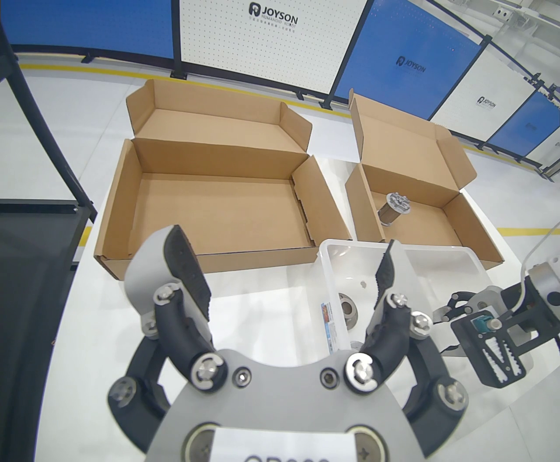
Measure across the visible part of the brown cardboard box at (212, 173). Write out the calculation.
Physical span ≈ 32.9 cm
Opposite edges: (113, 181), (317, 165)
Span in pixels = sqrt((317 - 113)^2 + (181 - 165)^2) = 205 px
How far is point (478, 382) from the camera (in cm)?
31.3
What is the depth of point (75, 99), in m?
1.246
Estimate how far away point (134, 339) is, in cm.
24.2
